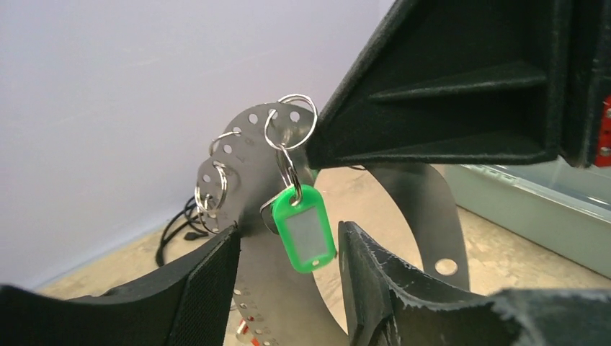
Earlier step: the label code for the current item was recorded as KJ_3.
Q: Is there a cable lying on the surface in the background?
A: Yes, a dark cable is lying on the surface at the left.
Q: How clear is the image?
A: The image is fairly clear overall but a little soft, with less detail in the background.
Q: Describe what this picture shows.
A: A green key tag hangs from a metal ring on a curved metal plate with holes along its edge, with black gripper fingers in the foreground and a light wall behind.
Q: For the log: distance between the surface at (129, 246) and the surface at (30, 245)? Measure in metres. Round it. Return JSON.
A: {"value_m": 0.15}
Q: What distance separates the surface at (238, 217) from the green tag seen at (305, 232)? Measure in metres. Round it. Return JSON.
A: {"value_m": 0.03}
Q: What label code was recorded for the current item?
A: The recorded label code was KJ_3.
Q: Which one is more distant from the lens: the green tag seen at (305, 232) or the surface at (129, 246)? Return JSON.
A: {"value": "surface at (129, 246)"}
